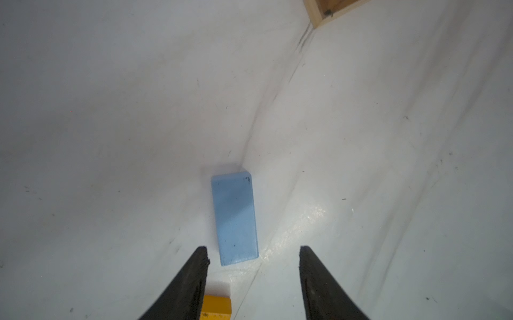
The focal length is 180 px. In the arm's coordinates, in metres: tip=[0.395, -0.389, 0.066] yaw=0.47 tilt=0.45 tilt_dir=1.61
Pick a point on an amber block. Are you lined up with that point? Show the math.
Amber block: pixel (216, 307)
Going straight down, the gripper lands at: (244, 227)
Error right in the image ≈ -0.021 m
Error up in the image ≈ -0.060 m
Image right, in the arm's axes = (cos(yaw), sin(yaw)) = (cos(0.47), sin(0.47)) = (0.892, 0.453)
Image up, in the arm's axes = (-sin(yaw), cos(yaw)) = (-0.453, 0.892)
Move = error right × image right + error up × image up = -0.021 × (0.892, 0.453) + (-0.060) × (-0.453, 0.892) = (0.008, -0.063) m
Goal = tip + move = (0.395, -0.389) + (0.008, -0.063) = (0.403, -0.452) m
Length of the move = √(0.008² + (-0.063)²) = 0.064 m
Lined up (within 0.02 m)? 0.064 ≥ 0.02, so no
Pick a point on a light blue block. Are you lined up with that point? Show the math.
Light blue block: pixel (235, 219)
Going straight down, the gripper lands at: (244, 227)
Error right in the image ≈ -0.007 m
Error up in the image ≈ 0.006 m
Image right, in the arm's axes = (cos(yaw), sin(yaw)) = (cos(0.47), sin(0.47)) = (0.892, 0.453)
Image up, in the arm's axes = (-sin(yaw), cos(yaw)) = (-0.453, 0.892)
Move = error right × image right + error up × image up = -0.007 × (0.892, 0.453) + 0.006 × (-0.453, 0.892) = (-0.009, 0.002) m
Goal = tip + move = (0.395, -0.389) + (-0.009, 0.002) = (0.386, -0.387) m
Length of the move = √((-0.009)² + 0.002²) = 0.009 m
Lined up (within 0.02 m)? 0.009 < 0.02, so yes
